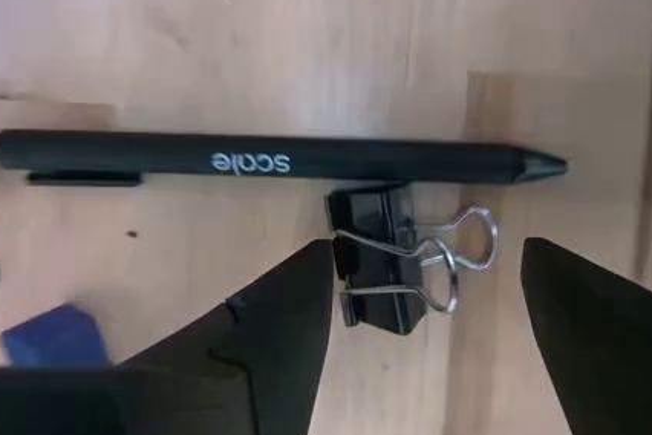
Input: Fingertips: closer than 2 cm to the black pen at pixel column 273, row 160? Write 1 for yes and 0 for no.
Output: 0
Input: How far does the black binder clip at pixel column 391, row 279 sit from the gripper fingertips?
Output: approx. 1.3 cm
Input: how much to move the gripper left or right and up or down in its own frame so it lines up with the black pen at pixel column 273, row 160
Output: left: 3.8 cm / up: 2.0 cm
